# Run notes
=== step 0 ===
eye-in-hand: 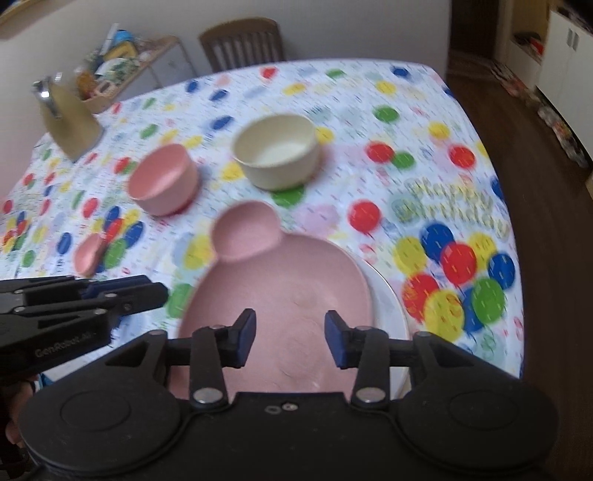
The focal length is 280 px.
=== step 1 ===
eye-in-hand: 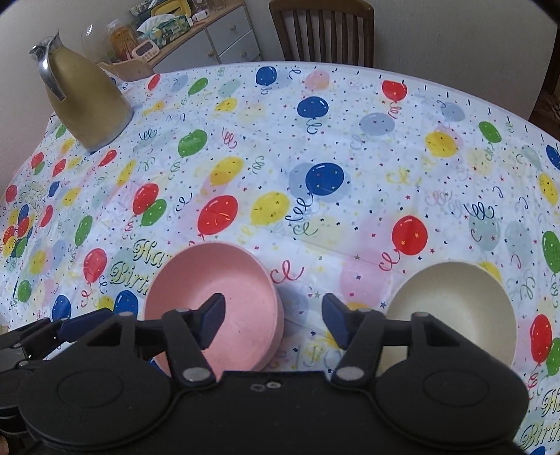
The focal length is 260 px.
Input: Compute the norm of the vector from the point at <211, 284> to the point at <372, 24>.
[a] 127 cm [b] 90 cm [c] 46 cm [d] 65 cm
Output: b
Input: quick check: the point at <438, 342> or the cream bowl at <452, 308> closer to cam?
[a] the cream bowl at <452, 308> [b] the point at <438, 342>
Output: b
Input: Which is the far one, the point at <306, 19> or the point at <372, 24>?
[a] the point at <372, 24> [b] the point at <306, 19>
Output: b
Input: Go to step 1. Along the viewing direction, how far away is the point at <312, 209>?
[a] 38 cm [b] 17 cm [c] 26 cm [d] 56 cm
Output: c
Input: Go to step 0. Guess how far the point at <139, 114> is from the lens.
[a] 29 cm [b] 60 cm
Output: b
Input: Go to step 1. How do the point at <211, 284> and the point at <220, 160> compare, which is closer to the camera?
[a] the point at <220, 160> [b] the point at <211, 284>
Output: b
